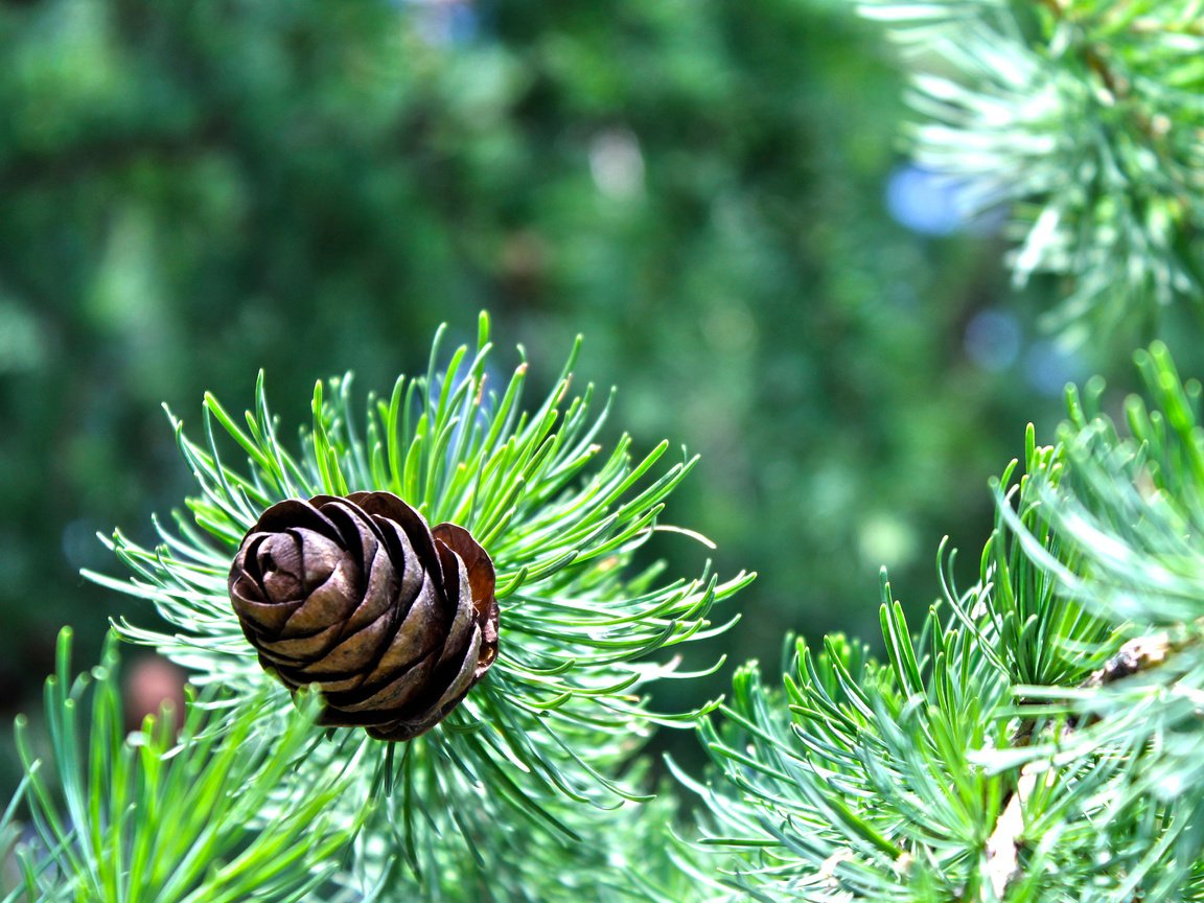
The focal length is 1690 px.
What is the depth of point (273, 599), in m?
0.170
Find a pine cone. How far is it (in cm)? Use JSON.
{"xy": [367, 608], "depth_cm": 17.1}
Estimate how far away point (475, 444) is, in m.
0.194
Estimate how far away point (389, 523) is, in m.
0.176
